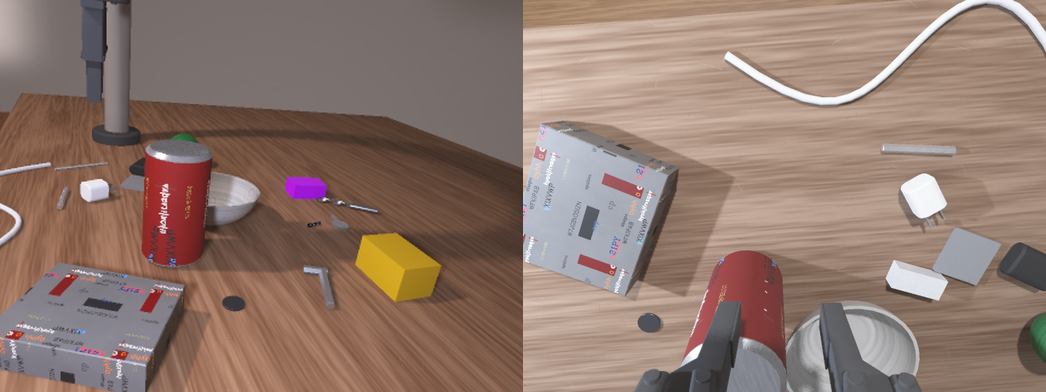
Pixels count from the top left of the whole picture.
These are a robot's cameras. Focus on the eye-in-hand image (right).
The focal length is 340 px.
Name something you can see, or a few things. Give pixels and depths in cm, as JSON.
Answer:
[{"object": "charger", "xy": [924, 197], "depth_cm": 27.4}, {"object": "box", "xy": [592, 206], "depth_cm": 26.2}, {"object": "coin", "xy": [649, 322], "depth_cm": 32.6}, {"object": "bowl", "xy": [871, 339], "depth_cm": 33.6}, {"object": "block", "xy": [916, 280], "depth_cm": 30.5}, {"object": "can", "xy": [759, 320], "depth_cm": 21.6}]

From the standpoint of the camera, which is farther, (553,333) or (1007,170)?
(553,333)

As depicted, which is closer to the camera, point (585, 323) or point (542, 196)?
point (542, 196)

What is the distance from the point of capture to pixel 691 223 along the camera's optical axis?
30.0 centimetres

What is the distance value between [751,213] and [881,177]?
118 millimetres

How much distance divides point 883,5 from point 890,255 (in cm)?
21.0

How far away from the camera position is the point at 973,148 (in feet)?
0.943

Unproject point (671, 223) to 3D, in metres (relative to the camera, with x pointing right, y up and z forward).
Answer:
(-0.101, -0.025, 0.299)

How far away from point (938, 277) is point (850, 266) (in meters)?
0.081

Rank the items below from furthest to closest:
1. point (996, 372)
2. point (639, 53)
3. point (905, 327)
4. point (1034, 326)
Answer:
point (996, 372), point (1034, 326), point (905, 327), point (639, 53)

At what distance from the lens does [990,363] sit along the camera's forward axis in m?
0.355

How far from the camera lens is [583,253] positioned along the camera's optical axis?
0.274 m

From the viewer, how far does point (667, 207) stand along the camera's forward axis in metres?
0.295

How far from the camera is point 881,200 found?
11.76 inches

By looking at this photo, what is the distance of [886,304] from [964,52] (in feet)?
0.763

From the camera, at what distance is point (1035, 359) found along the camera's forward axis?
356 millimetres

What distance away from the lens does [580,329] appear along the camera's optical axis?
0.328m

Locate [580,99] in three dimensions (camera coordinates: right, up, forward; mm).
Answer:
(-161, 76, 267)
